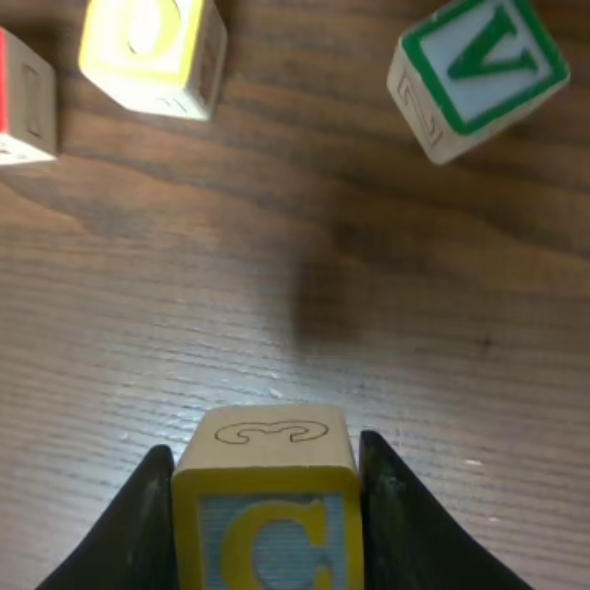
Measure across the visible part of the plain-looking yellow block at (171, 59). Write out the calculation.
Real size ≈ 4.1 cm
Edges: (81, 59), (223, 59)
Size in pixels = 223 - 81 = 142 px
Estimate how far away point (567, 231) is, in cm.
15.0
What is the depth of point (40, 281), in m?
0.174
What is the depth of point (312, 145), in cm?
16.0
